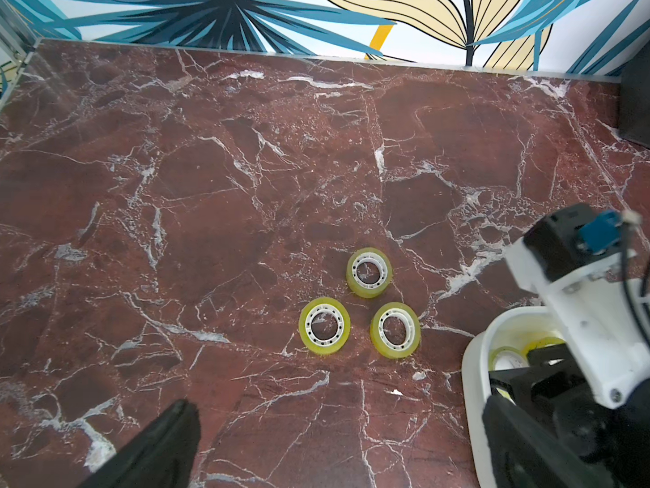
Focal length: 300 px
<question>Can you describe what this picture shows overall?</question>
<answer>A reddish-brown marbled surface is seen from above, with three yellow-rimmed wheels or rings grouped near the middle. On the right, a white and black robot arm reaches over a white container with more yellow items inside. A colourful leaf-patterned backdrop runs along the top edge.</answer>
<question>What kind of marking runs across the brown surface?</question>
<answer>It has irregular pale, marble-like veins running across it.</answer>
<question>Depth to the worktop at pixel <190, 182>, please.</question>
<answer>Estimated at 13.8 inches.</answer>
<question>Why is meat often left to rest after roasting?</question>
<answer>Resting helps the meat hold on to its juices when it is cut.</answer>
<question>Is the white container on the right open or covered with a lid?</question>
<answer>Open, with no lid on</answer>
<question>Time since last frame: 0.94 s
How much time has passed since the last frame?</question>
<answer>0.94 s</answer>
